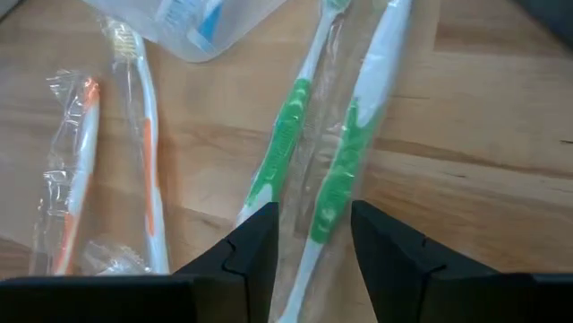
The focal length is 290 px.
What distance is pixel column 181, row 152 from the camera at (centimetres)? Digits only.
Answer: 14.7
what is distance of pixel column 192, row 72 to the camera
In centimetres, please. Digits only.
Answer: 15.4
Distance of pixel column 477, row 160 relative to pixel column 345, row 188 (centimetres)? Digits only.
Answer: 5.1
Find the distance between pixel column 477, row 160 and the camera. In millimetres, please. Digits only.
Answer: 109
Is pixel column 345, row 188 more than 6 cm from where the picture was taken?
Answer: yep
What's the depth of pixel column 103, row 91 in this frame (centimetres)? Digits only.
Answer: 17.0
